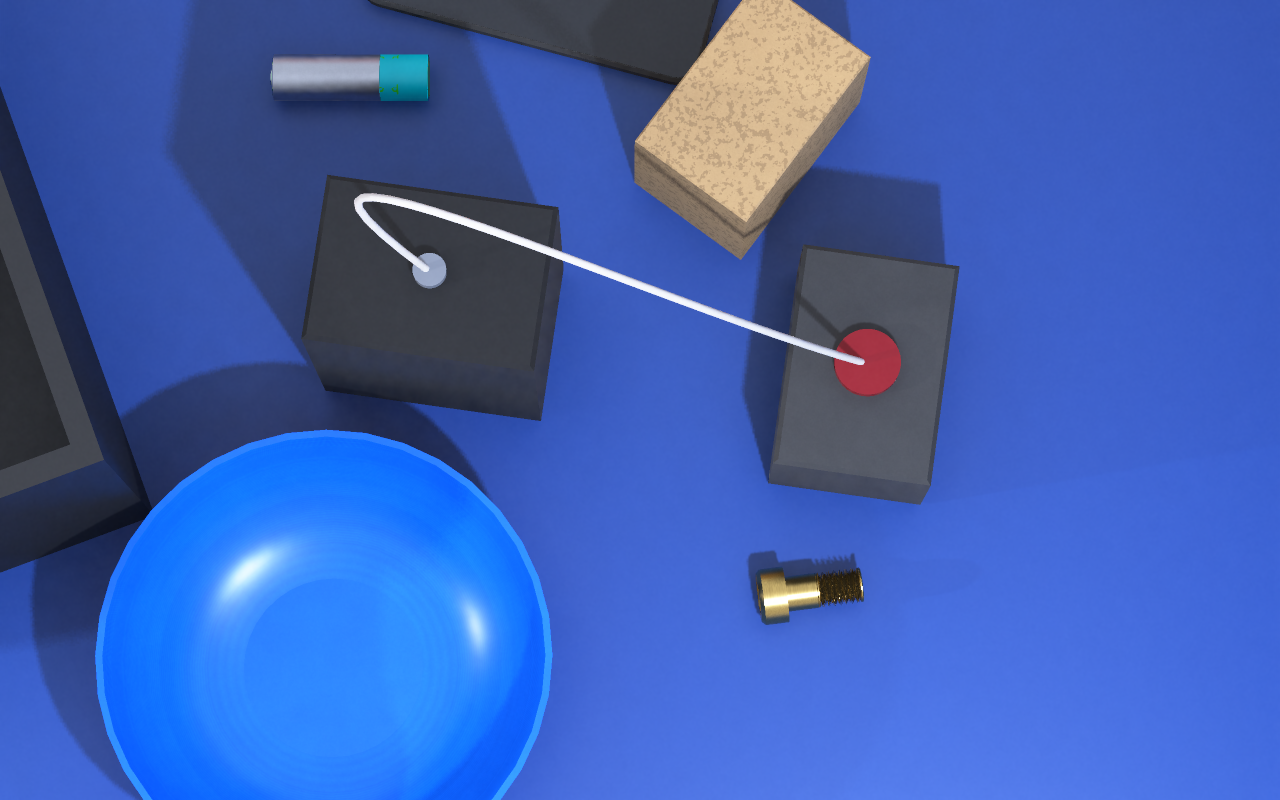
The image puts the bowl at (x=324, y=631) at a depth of one hundred seventy-three centimetres.
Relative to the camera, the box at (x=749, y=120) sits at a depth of one hundred sixty-eight centimetres.
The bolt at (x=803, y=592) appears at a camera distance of one hundred seventy-one centimetres.
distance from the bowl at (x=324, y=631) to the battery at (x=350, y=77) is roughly twenty-five centimetres
